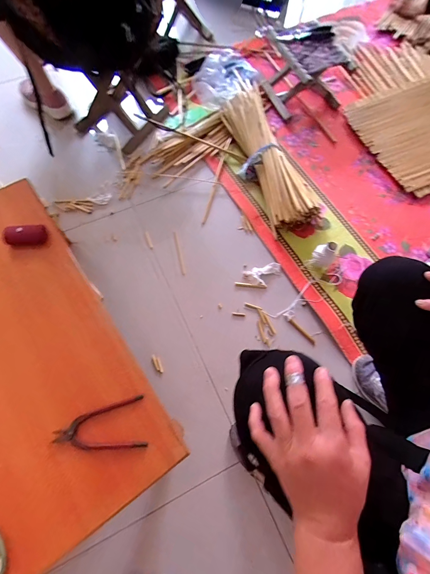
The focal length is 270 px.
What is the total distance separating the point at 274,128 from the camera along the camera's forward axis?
3.186 ft

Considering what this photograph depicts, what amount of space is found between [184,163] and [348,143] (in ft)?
1.93

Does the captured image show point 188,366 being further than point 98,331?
Yes

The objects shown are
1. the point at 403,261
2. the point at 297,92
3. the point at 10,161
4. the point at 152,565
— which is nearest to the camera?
the point at 403,261

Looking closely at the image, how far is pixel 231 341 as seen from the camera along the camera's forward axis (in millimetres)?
736

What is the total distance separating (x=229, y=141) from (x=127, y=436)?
92.0cm

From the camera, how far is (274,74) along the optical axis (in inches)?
40.16

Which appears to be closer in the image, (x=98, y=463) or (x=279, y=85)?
(x=98, y=463)

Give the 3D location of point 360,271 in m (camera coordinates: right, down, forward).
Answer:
(0.443, -0.049, 0.811)

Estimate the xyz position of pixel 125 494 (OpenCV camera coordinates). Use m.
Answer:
(-0.140, 0.323, 0.416)

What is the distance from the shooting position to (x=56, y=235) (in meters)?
0.59

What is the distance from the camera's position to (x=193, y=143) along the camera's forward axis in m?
0.92

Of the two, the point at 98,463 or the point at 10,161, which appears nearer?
the point at 98,463

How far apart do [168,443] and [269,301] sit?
1.516 ft

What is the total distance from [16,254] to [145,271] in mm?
318

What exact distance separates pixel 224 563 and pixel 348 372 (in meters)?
0.51

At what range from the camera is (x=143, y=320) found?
0.75m

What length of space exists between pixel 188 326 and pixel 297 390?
1.626 ft

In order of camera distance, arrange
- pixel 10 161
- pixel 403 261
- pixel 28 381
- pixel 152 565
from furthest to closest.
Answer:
1. pixel 10 161
2. pixel 152 565
3. pixel 28 381
4. pixel 403 261

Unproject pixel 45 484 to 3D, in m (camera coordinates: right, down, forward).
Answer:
(-0.265, 0.309, 0.416)

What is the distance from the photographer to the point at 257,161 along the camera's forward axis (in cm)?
84.3

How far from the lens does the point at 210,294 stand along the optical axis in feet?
2.56

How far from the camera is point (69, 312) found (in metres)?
0.53
